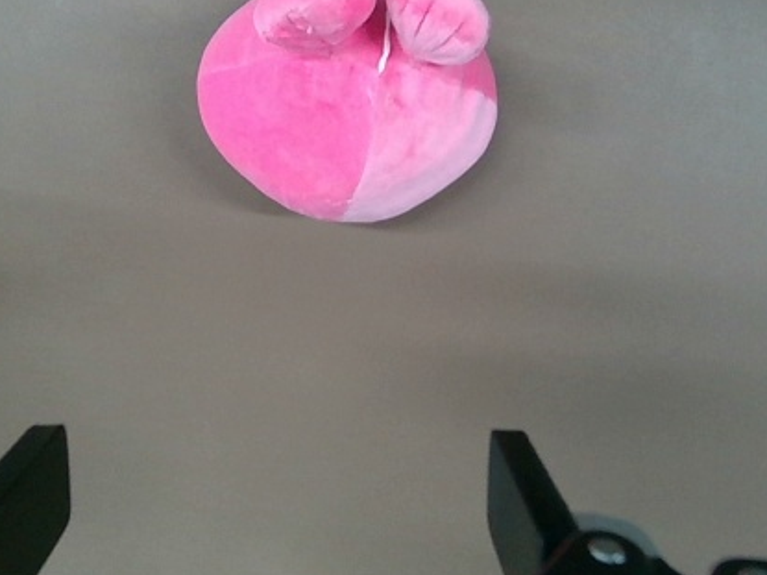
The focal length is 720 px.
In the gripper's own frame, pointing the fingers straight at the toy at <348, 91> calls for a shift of 2.1 cm right and 8.5 cm up.
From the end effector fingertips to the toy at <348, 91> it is 23.9 cm.
